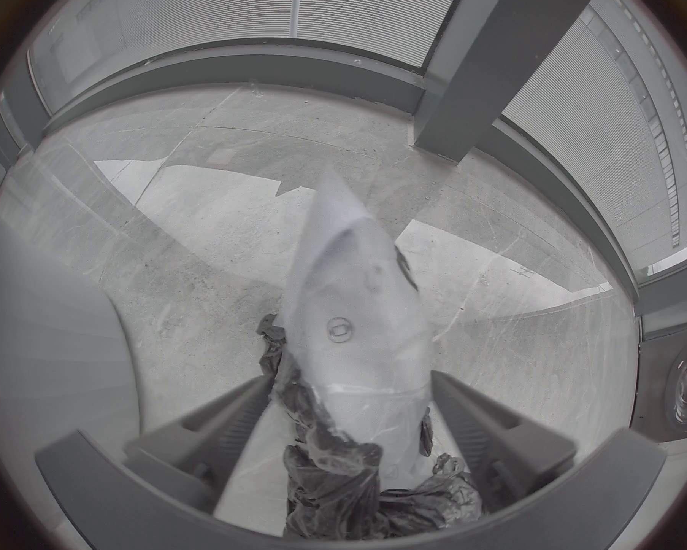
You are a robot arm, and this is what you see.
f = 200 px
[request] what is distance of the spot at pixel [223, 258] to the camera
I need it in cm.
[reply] 13.9 cm
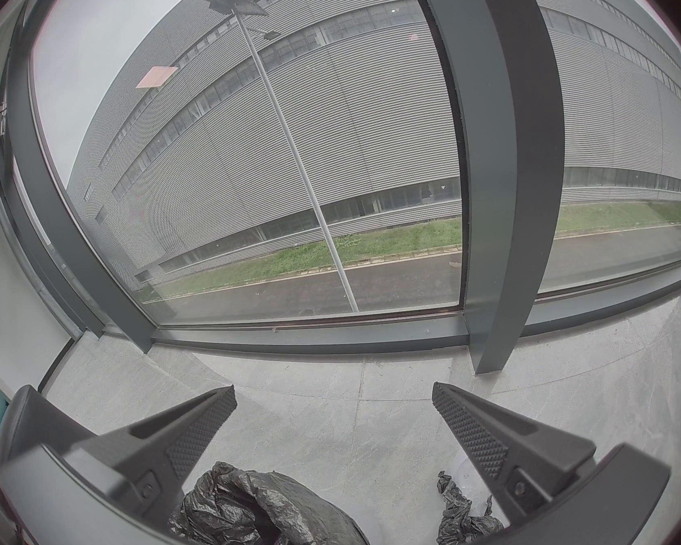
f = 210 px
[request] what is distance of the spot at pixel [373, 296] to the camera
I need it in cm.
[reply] 52.6 cm
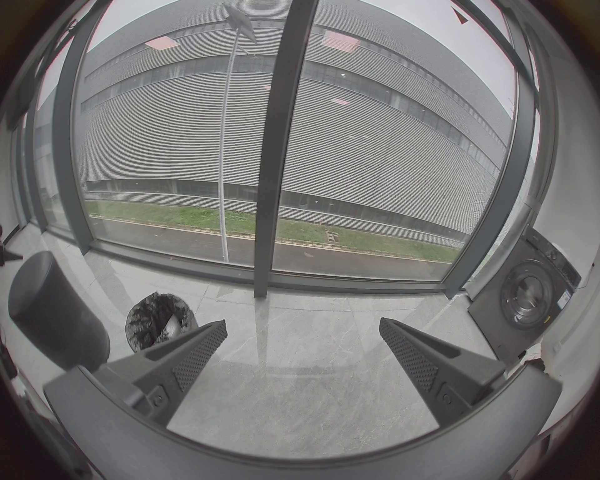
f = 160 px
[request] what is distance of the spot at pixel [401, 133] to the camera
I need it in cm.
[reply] 54.9 cm
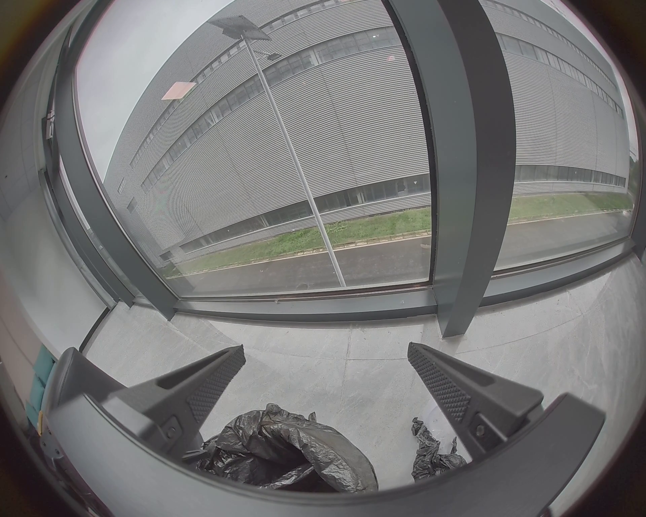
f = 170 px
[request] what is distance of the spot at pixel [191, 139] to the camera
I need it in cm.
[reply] 34.3 cm
